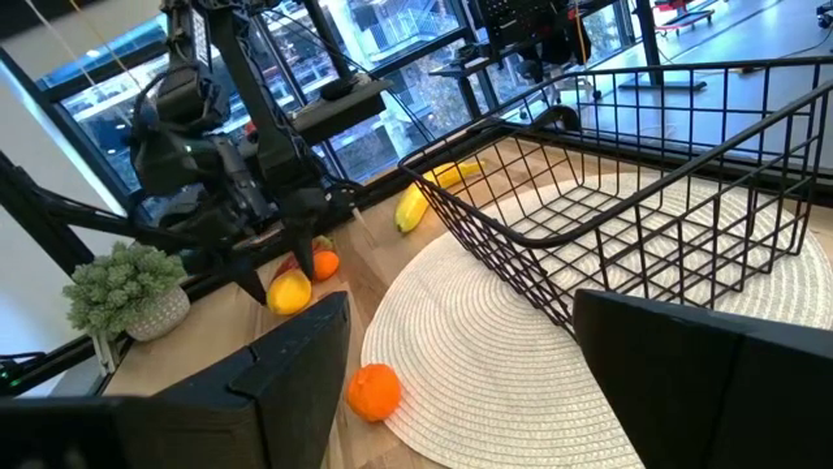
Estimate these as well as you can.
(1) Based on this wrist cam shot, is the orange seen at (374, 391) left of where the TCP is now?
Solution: yes
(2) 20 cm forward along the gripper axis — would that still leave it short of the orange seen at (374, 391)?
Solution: no
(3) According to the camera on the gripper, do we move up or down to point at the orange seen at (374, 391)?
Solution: down
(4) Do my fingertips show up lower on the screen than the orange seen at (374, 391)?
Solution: no
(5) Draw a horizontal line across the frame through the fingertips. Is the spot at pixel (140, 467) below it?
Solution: yes
